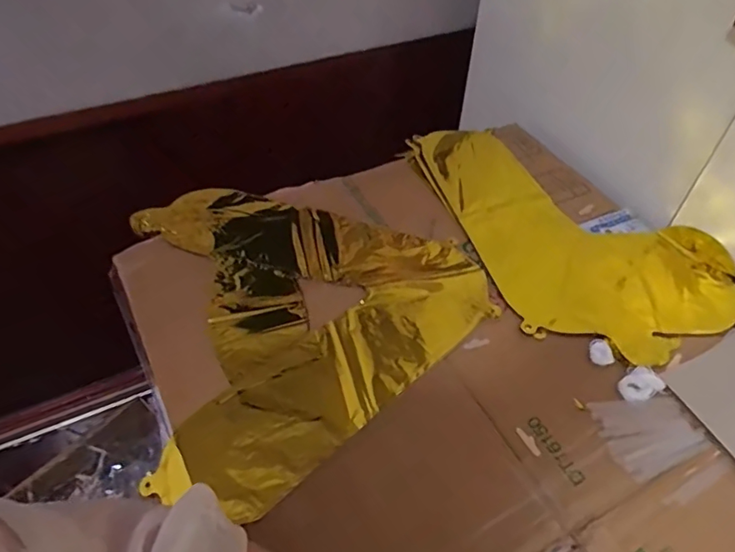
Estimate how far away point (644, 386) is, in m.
0.487
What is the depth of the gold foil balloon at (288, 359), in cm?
56.4
